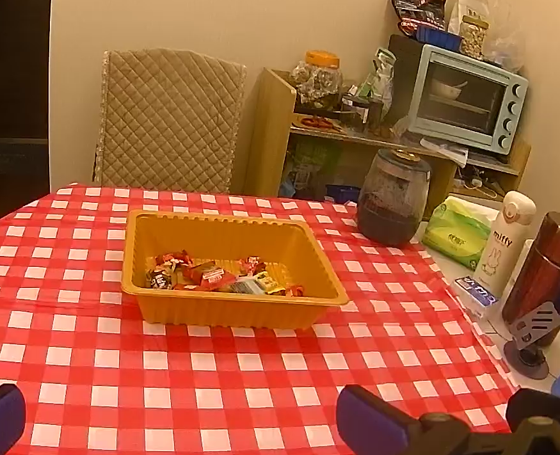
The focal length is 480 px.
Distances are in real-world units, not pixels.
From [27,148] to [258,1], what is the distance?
2.159m

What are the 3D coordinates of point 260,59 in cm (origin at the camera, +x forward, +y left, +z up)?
(161.6, 5.0, 59.0)

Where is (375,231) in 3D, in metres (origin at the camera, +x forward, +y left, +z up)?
(0.889, -0.180, -0.005)

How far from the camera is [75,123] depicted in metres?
1.568

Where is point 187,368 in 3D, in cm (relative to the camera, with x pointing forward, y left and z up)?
(51.8, 10.2, -15.9)

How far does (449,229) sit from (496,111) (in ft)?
2.870

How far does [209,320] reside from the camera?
1.901ft

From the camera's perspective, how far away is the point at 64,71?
4.857 feet

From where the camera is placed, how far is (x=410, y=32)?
1511mm

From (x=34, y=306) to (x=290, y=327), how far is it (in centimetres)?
33.2

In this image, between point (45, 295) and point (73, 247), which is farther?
point (73, 247)

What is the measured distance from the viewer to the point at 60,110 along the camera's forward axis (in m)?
1.537

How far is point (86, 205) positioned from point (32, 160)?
2.344m

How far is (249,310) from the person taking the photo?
574mm

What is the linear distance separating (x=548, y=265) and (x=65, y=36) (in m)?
1.542

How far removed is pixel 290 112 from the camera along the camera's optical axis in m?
1.325

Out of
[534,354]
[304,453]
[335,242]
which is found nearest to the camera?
[304,453]

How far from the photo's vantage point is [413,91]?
1.476 metres

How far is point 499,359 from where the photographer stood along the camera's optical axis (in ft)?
2.140

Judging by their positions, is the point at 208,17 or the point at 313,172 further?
the point at 313,172

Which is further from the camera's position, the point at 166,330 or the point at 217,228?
the point at 217,228

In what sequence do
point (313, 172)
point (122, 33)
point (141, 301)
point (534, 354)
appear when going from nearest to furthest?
1. point (141, 301)
2. point (534, 354)
3. point (122, 33)
4. point (313, 172)

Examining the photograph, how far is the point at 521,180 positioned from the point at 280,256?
124.8cm
